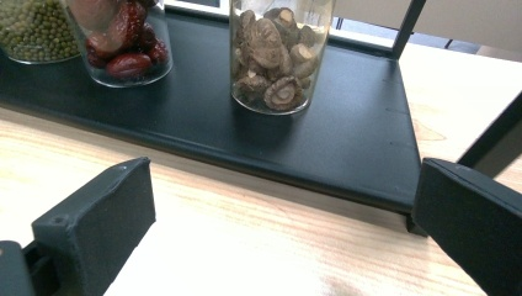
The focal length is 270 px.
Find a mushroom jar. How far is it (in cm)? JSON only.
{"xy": [280, 27], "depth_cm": 15.4}
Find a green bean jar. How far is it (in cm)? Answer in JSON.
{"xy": [37, 37], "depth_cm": 19.9}
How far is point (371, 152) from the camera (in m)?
0.170
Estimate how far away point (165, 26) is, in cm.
20.4
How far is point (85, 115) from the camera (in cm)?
16.9
